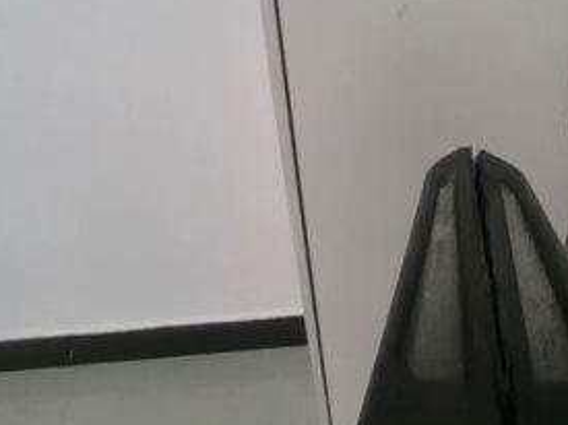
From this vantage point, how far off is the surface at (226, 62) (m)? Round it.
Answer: 0.81 m
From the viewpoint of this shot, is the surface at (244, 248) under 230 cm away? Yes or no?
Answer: Yes
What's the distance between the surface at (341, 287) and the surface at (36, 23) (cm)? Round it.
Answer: 44 cm
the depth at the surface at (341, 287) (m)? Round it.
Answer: 0.66 m
